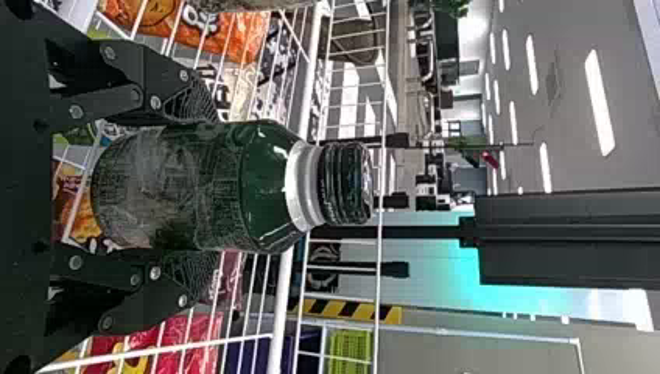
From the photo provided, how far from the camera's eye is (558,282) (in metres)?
1.102

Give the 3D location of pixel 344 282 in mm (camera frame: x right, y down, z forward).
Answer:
(72, 569, 2008)

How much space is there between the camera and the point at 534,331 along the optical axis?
5.122 ft

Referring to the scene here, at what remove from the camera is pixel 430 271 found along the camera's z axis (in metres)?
1.870

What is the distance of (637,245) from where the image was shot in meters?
1.060

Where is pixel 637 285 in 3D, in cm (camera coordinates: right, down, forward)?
(95.7, 31.0, 105.1)

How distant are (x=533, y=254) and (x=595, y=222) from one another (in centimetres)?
21.7

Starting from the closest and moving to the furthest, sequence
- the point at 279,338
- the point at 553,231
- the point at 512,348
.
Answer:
the point at 279,338, the point at 553,231, the point at 512,348

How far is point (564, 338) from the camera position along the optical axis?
1453 millimetres

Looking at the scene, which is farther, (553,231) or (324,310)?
(324,310)

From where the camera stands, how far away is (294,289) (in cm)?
199.5

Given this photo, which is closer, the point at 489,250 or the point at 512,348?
the point at 489,250

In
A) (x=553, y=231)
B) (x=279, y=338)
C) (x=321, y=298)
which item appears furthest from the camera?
(x=321, y=298)

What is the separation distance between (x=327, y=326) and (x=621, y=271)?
115.0 centimetres

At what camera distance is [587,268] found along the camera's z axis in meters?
1.081

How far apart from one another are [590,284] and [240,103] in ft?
4.025

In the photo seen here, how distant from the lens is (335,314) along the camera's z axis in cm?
191.8

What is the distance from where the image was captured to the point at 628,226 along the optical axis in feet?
3.457

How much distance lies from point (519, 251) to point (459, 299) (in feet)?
2.418

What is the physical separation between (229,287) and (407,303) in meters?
1.637

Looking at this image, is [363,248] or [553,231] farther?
[363,248]

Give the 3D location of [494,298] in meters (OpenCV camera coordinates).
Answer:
(0.826, 0.568, 1.713)

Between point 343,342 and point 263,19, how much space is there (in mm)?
1455
